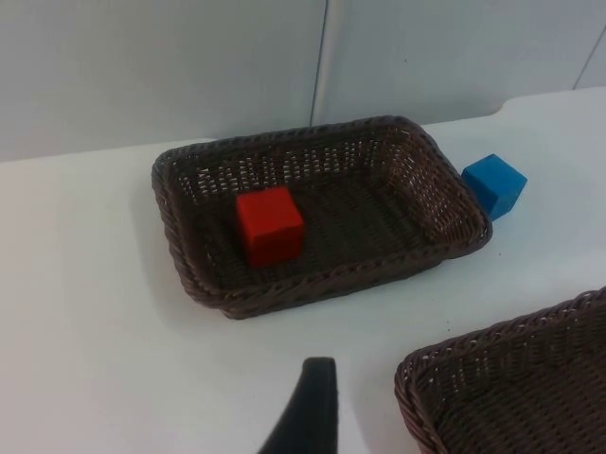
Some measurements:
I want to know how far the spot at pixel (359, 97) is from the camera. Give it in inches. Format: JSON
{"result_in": 28.3}

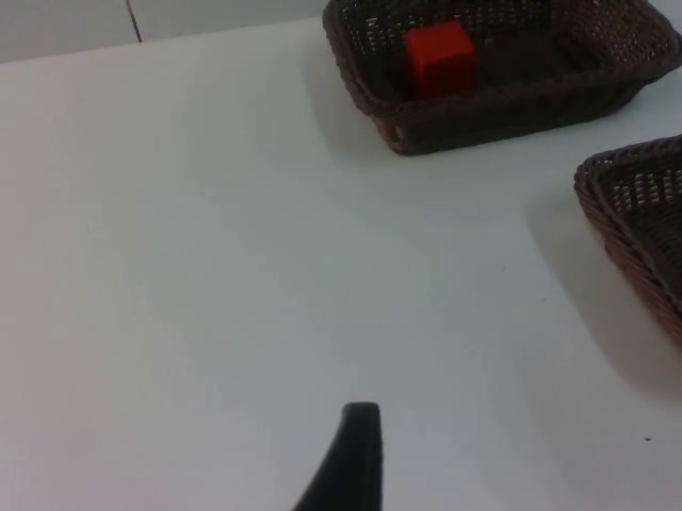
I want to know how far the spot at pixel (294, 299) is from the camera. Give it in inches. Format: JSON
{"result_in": 19.4}

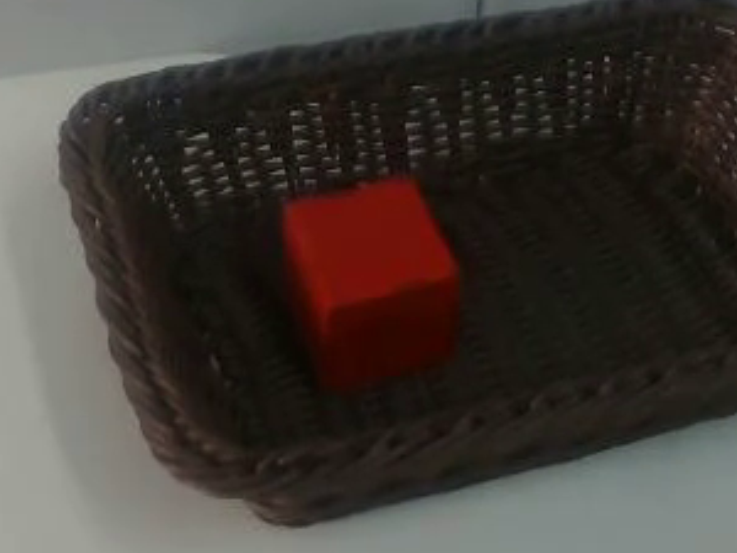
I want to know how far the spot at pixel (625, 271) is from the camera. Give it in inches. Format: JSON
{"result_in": 23.4}

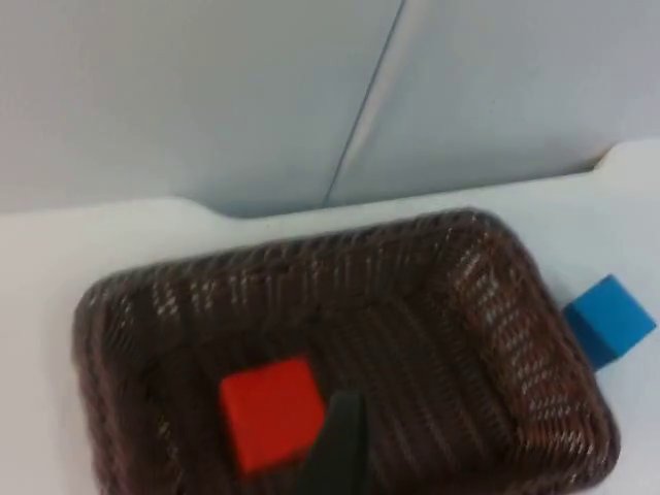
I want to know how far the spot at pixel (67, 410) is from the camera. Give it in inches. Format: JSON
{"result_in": 15.1}

